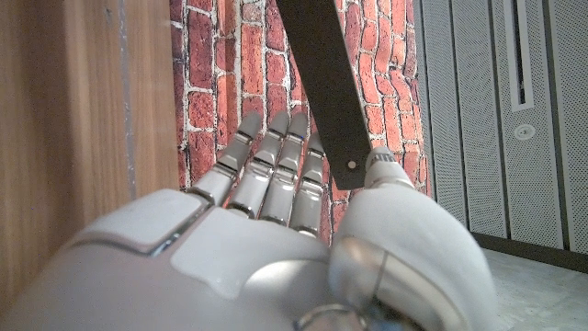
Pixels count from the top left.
Guess how far the spot at pixel (513, 241) is from the lens.
A. 1078 millimeters
B. 1778 millimeters
-> A
Compute the depth of the spot at pixel (510, 140) in camera coordinates.
A. 1094 millimeters
B. 1830 millimeters
-> A
How do the spot at pixel (465, 210) and the spot at pixel (535, 28) compare, which is closer to the camera?
A. the spot at pixel (535, 28)
B. the spot at pixel (465, 210)
-> A
For this image, determine the depth of the spot at pixel (463, 62).
A. 1864 millimeters
B. 1280 millimeters
-> B
